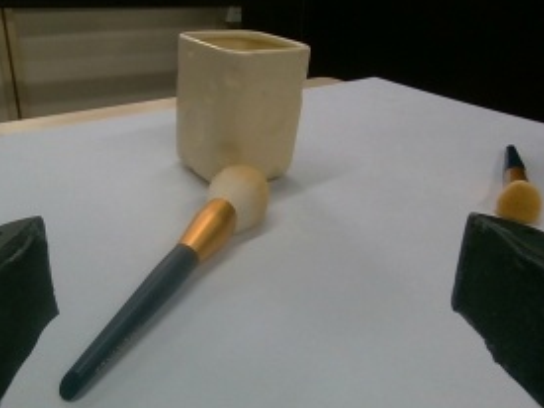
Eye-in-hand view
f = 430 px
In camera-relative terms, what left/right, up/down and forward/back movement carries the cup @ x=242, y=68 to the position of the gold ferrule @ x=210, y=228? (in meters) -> 0.021 metres left, 0.106 metres down and 0.034 metres back
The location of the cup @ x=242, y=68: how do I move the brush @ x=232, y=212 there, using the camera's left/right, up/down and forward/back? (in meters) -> 0.008 metres right, 0.097 metres up and 0.018 metres forward
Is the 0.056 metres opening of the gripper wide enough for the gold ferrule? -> yep
